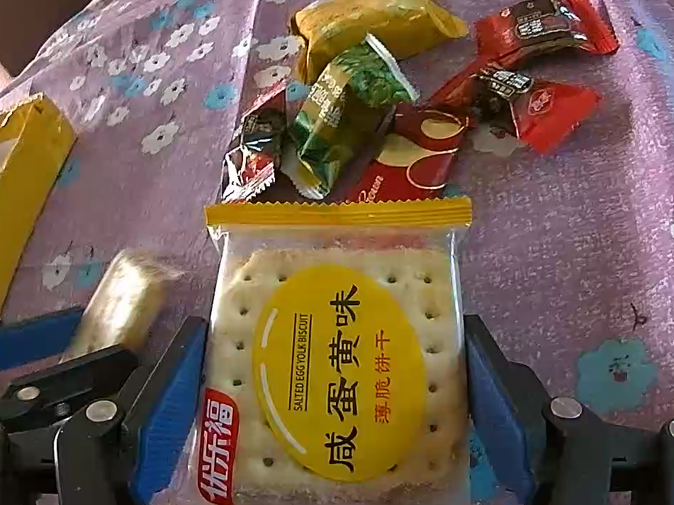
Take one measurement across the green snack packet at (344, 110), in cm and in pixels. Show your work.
Actual size ≈ 6.2 cm
Endpoints: (286, 174), (393, 59)
Apparent size = √((393 - 286)² + (174 - 59)²) = 157 px
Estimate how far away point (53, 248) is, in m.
0.22
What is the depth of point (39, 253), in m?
0.22
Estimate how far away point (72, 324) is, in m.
0.16
